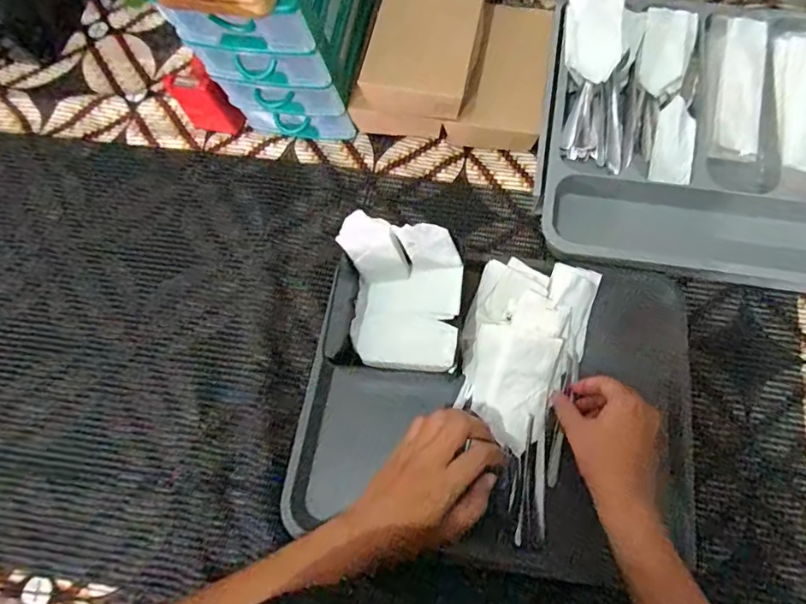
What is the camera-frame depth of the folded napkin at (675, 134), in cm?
56.4
